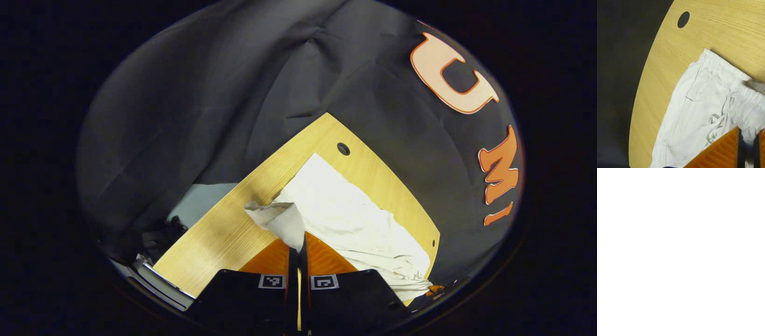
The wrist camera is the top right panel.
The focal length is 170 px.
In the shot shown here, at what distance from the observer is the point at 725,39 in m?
0.296

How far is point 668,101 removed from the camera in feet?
1.418

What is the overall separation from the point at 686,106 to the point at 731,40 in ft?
0.596

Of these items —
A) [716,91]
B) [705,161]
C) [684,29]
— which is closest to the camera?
[705,161]

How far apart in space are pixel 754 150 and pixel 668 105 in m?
0.328

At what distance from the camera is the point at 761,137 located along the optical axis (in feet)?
0.372

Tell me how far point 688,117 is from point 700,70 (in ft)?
0.384

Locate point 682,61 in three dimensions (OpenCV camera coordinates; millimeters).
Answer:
(4, -63, 404)

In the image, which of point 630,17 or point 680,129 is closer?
point 680,129

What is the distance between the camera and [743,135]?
12.6 cm

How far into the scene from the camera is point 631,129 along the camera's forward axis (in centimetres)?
70.8

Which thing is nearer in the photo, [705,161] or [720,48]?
[705,161]

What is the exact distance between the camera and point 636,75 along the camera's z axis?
62.4 cm

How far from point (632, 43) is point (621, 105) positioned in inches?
11.36

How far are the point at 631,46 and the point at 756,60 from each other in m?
0.444

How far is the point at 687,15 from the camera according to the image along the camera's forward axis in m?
0.431

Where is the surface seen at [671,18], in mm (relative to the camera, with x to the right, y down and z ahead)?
(-44, -238, 508)

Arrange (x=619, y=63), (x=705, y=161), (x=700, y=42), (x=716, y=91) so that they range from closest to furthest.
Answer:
(x=705, y=161) < (x=716, y=91) < (x=700, y=42) < (x=619, y=63)

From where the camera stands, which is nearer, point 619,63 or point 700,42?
point 700,42

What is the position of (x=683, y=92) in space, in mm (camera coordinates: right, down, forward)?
(6, 21, 363)

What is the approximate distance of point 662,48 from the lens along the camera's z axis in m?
0.514

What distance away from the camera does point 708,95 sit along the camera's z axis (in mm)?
297

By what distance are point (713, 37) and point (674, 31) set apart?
18.3 centimetres
